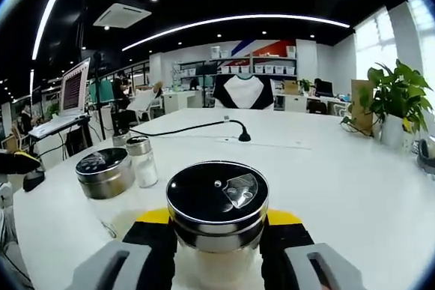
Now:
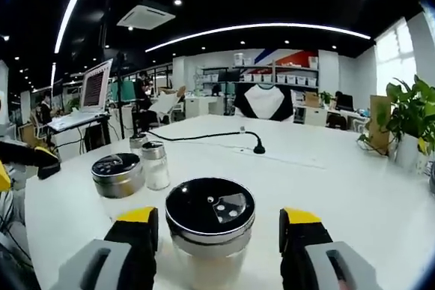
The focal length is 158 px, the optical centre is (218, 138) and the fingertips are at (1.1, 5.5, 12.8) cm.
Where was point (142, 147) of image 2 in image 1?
[126, 143]
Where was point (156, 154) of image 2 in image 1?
[141, 149]
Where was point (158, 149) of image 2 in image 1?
[143, 143]
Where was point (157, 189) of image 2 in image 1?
[146, 186]
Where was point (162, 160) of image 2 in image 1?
[149, 155]
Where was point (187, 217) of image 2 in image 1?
[194, 205]
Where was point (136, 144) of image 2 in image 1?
[120, 141]
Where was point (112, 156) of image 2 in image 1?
[96, 154]
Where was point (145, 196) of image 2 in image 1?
[135, 194]
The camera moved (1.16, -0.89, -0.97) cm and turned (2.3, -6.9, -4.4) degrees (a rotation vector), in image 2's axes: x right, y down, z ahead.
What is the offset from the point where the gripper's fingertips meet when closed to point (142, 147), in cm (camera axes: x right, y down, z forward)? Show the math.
Match in image 1: (126, 143)
Lens distortion: too large to triangulate
Depth ≈ 26.4 cm
Right of the camera ≈ -13.9 cm
Down from the camera ≈ 1.5 cm
Offset = (right, down, depth) − fingertips = (-13.9, 1.5, 26.4) − (1.1, 5.5, 12.8) = (-15.0, -4.0, 13.6) cm
Is that point where the fingertips would close? no
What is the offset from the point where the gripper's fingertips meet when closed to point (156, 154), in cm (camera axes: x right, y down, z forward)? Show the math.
Match in image 1: (141, 149)
Lens distortion: small
Corrected for the turn = (141, 149) rotated by (-2.3, 6.9, 4.4) degrees = (162, 150)
Disparity in x = 162 − 156 = 6 px, too small to triangulate
Depth ≈ 26.2 cm
Right of the camera ≈ -11.0 cm
Down from the camera ≈ 2.8 cm
Offset = (right, down, depth) − fingertips = (-11.0, 2.8, 26.2) − (1.1, 5.5, 12.8) = (-12.1, -2.7, 13.4) cm
Is that point where the fingertips would close? no
